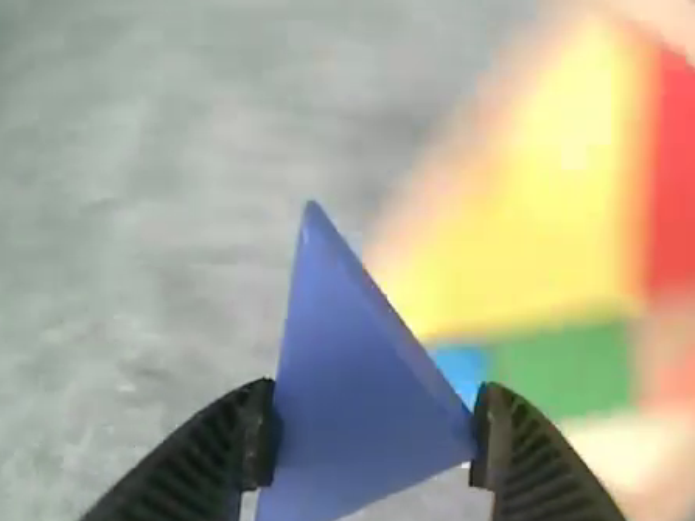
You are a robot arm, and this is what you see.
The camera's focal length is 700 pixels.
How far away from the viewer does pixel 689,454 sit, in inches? approximately 7.5 in
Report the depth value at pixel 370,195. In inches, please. approximately 6.6 in
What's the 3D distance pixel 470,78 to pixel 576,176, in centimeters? approximately 3.3 cm
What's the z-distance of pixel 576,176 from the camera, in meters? approximately 0.161 m
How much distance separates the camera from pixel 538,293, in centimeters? approximately 16.9 cm
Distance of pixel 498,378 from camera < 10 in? yes
